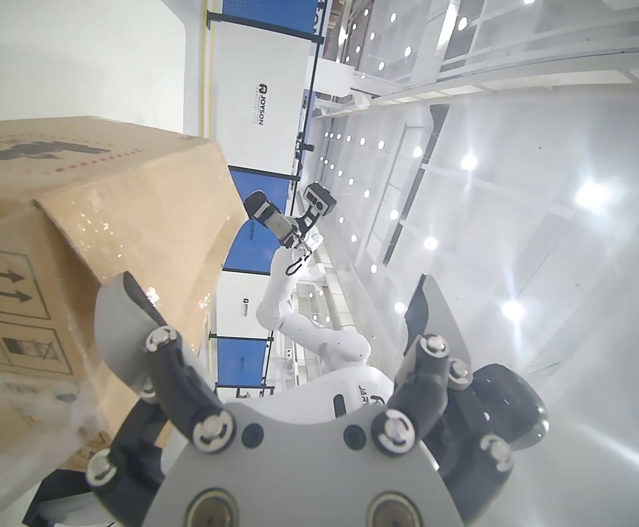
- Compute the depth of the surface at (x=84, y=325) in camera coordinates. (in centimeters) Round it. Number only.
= 10
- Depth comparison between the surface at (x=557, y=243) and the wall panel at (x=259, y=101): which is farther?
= surface at (x=557, y=243)
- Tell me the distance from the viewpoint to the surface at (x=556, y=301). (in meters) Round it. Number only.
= 3.50
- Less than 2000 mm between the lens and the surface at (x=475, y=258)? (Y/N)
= N.
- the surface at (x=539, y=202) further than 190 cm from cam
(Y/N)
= Y.
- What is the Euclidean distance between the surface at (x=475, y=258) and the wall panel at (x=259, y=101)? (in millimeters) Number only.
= 4522
